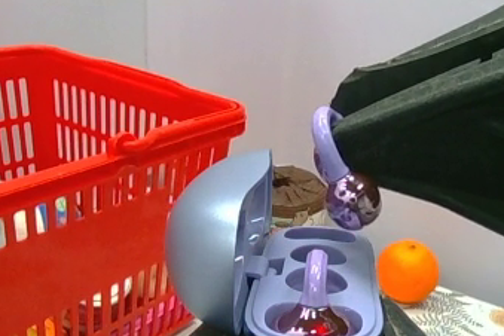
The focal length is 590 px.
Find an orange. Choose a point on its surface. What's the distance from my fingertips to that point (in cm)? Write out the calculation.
Where the fingertips would meet: at (314, 308), depth ≈ 14.9 cm
Orange: at (409, 269), depth ≈ 68.7 cm
Forward = object depth - fingertip depth = 68.7 - 14.9 = 53.8 cm
Right of the fingertips ≈ 10.7 cm
Down from the fingertips ≈ 2.0 cm
Total distance = √(forward² + right² + down²) = √(53.8² + 10.7² + 2.0²) = 54.9 cm
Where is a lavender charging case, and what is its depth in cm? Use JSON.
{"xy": [237, 275], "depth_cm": 10.4}
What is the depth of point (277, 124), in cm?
83.0
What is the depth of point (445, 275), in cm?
80.4
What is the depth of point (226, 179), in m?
0.111
